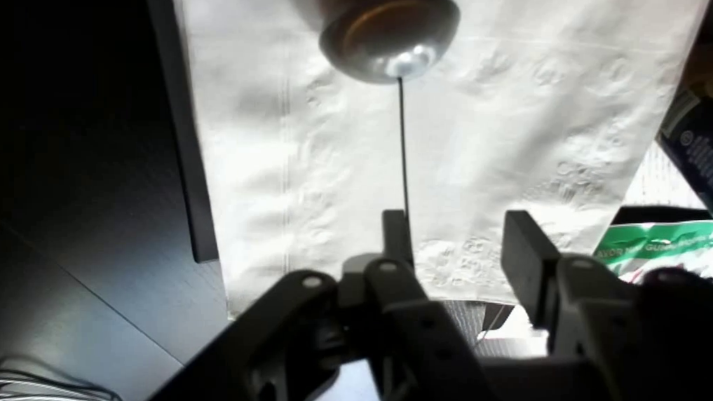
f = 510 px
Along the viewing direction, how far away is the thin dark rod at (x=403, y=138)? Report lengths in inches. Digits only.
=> 7.3
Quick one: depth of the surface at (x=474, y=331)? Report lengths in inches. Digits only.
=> 18.0
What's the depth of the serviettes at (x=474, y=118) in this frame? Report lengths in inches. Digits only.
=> 7.1
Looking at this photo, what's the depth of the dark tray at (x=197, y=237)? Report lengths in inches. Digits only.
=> 10.7
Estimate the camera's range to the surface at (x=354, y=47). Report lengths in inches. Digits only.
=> 5.5
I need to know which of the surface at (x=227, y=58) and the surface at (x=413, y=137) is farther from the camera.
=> surface at (x=413, y=137)
